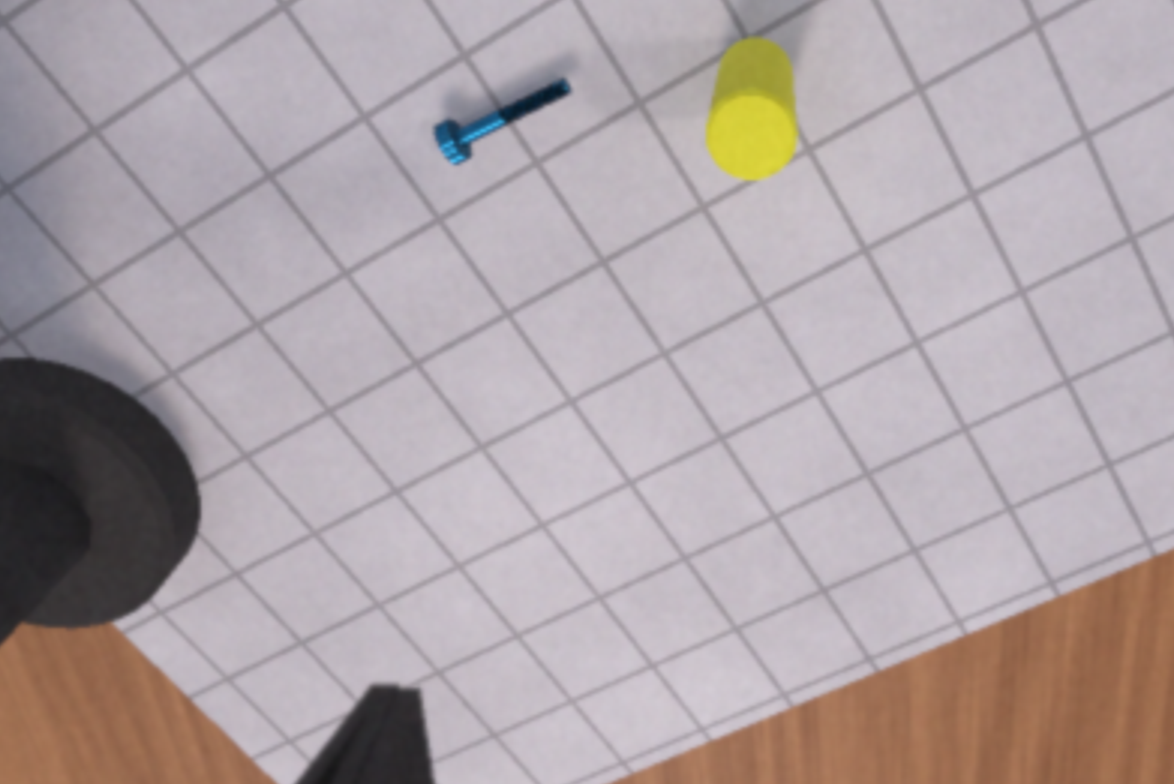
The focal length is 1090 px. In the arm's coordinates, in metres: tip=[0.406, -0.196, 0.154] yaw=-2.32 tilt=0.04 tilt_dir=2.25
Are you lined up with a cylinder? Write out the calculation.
Cylinder: pixel (752, 112)
Where the gripper would land: (806, 133)
Gap right in the picture ≈ -0.013 m
Gap up in the picture ≈ 0.021 m
Picture right, in the arm's axes = (cos(yaw), sin(yaw)) = (cos(-2.32), sin(-2.32)) = (-0.681, -0.732)
Picture up, in the arm's axes = (-sin(yaw), cos(yaw)) = (0.732, -0.681)
Move = gap right × picture right + gap up × picture up = -0.013 × (-0.681, -0.732) + 0.021 × (0.732, -0.681) = (0.024, -0.005) m
Goal = tip + move = (0.406, -0.196) + (0.024, -0.005) = (0.430, -0.201) m
Length of the move = √(0.024² + (-0.005)²) = 0.025 m
Lined up (within 0.02 m)? 0.025 ≥ 0.02, so no
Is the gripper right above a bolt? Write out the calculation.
Bolt: pixel (487, 124)
Where the gripper would land: (806, 133)
Gap right in the picture ≈ -0.084 m
Gap up in the picture ≈ 0.004 m
Picture right, in the arm's axes = (cos(yaw), sin(yaw)) = (cos(-2.32), sin(-2.32)) = (-0.681, -0.732)
Picture up, in the arm's axes = (-sin(yaw), cos(yaw)) = (0.732, -0.681)
Move = gap right × picture right + gap up × picture up = -0.084 × (-0.681, -0.732) + 0.004 × (0.732, -0.681) = (0.060, 0.059) m
Goal = tip + move = (0.406, -0.196) + (0.060, 0.059) = (0.466, -0.137) m
Length of the move = √(0.060² + 0.059²) = 0.084 m
Lined up (within 0.02 m)? 0.084 ≥ 0.02, so no
